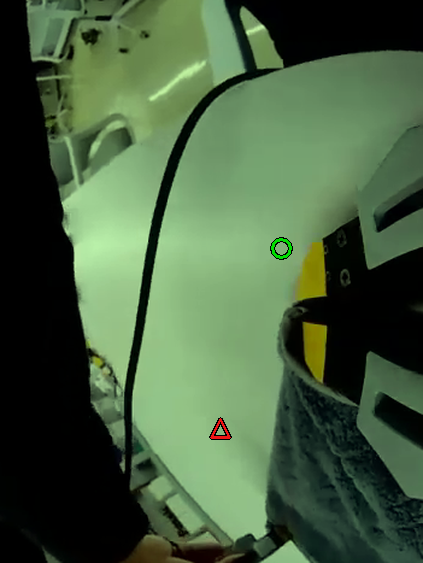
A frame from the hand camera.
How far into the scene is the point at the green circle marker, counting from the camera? The depth is 5.4 inches.
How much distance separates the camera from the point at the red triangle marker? That's 11.3 inches.
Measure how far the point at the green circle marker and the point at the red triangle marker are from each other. Straight line: 10.1 inches.
